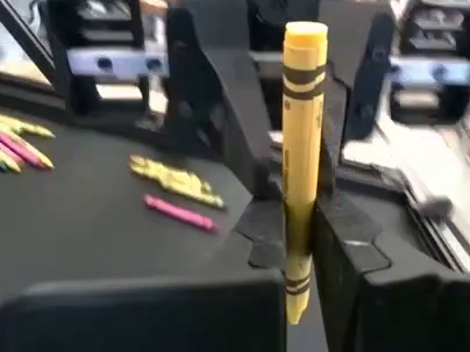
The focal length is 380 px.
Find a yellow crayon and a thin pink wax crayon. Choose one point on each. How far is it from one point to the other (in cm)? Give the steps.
Yellow crayon: pixel (305, 37), depth ≈ 7.5 cm
Thin pink wax crayon: pixel (158, 205), depth ≈ 42.0 cm
Offset across the image ≈ 15.3 cm
Depth offset = 42.0 − 7.5 = 34.5 cm
Straight-line distance = √(offset across the image² + depth offset²) = √(15.3² + 34.5²) = 37.7 cm
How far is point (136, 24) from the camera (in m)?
0.158
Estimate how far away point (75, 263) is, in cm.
32.8
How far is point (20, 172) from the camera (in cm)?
41.6
